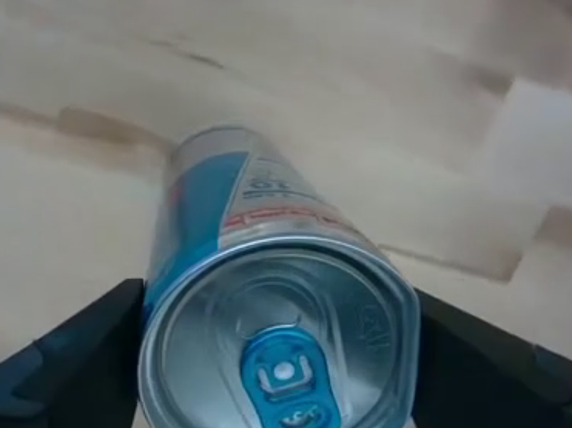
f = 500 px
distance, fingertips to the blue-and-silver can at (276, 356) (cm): 2
